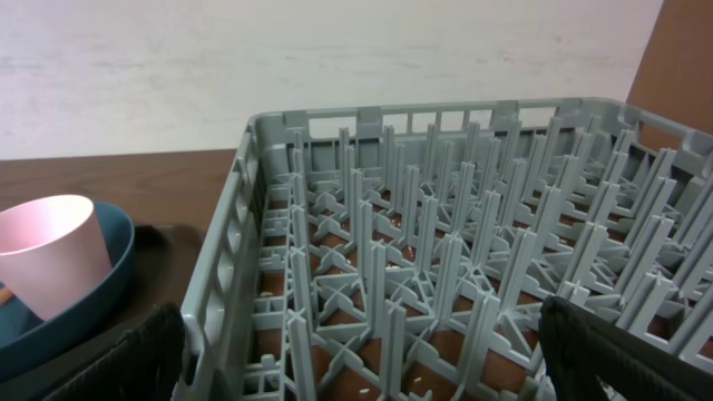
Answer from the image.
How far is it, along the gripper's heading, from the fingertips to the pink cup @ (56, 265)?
About 13.8 centimetres.
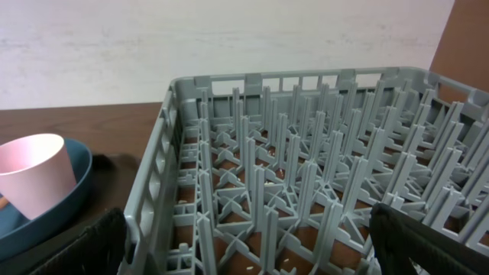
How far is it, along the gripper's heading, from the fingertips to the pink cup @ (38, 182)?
About 13.8 centimetres.
